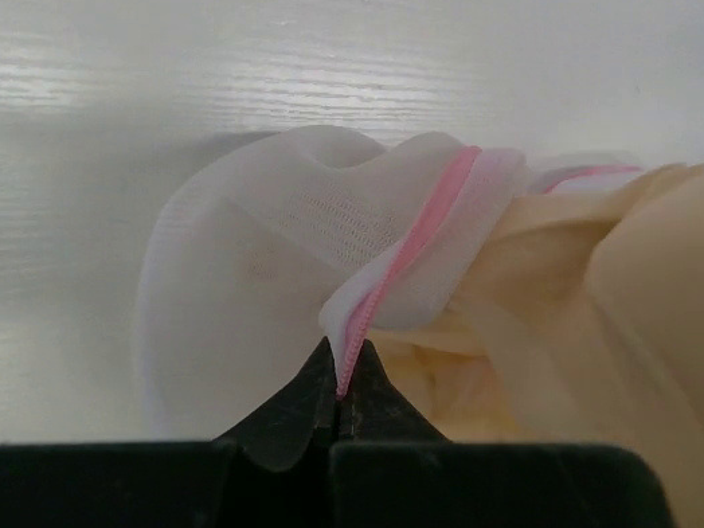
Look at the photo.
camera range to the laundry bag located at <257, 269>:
20.1cm
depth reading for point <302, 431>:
8.1cm
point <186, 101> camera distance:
19.4cm
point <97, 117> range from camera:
18.3cm
